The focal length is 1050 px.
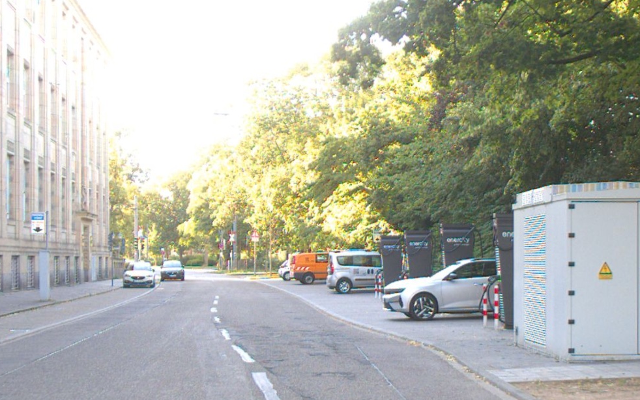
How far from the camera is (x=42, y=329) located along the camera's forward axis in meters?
23.9

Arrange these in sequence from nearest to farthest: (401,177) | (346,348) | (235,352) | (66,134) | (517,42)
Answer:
(235,352) < (346,348) < (517,42) < (401,177) < (66,134)

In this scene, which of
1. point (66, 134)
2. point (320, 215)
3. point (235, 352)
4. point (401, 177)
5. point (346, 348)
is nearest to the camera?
point (235, 352)

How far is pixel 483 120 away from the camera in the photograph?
2932cm

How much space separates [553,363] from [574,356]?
0.60m

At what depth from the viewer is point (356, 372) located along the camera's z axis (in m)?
14.0

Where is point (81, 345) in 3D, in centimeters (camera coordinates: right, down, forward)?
(-437, 254, 1925)

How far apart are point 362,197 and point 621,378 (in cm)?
4823

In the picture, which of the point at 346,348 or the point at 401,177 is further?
the point at 401,177

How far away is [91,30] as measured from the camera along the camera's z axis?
67369mm

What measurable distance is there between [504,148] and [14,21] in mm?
26235

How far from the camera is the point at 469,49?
77.3 ft

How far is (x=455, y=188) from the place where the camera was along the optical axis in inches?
1733

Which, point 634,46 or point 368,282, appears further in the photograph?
point 368,282

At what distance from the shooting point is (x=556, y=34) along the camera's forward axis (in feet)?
70.0

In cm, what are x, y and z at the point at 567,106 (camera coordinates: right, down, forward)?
(597, -215, 2536)

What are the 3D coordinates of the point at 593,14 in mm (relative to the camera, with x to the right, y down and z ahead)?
(5333, -3441, 20564)

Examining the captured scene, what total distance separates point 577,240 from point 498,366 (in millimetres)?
2152

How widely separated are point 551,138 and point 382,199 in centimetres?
2031

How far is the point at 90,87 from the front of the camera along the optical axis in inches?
2750

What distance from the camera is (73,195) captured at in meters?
62.9

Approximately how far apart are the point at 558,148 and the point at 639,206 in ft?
51.7

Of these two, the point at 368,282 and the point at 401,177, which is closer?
the point at 401,177
